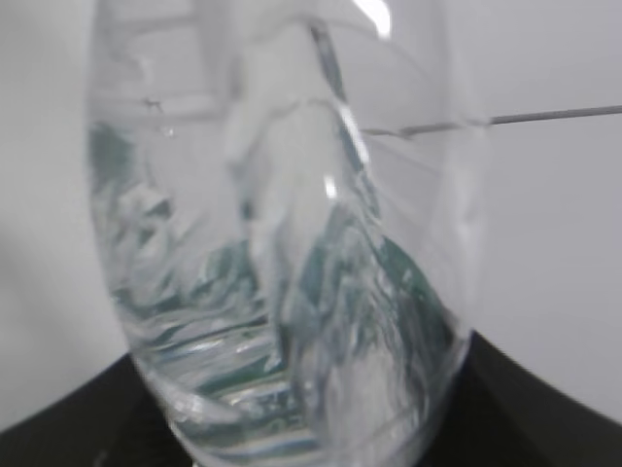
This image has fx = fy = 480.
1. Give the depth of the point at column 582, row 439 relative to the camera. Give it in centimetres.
6.1
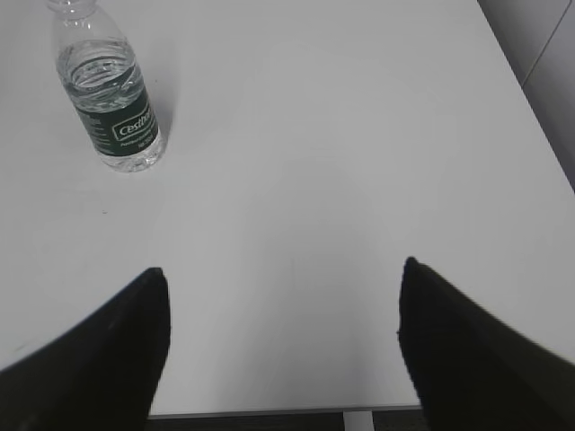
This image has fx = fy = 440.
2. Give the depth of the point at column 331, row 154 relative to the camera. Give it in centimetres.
43.5
